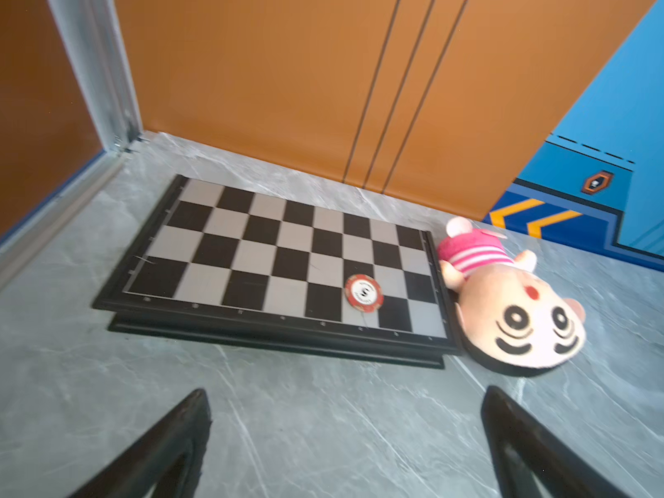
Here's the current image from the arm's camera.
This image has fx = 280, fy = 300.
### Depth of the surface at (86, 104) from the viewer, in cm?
Approximately 38 cm.

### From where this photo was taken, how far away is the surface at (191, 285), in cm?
Approximately 25 cm.

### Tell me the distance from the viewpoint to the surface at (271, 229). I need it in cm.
Approximately 30 cm.

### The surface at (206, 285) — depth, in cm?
Approximately 25 cm.

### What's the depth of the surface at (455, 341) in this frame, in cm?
Approximately 27 cm.

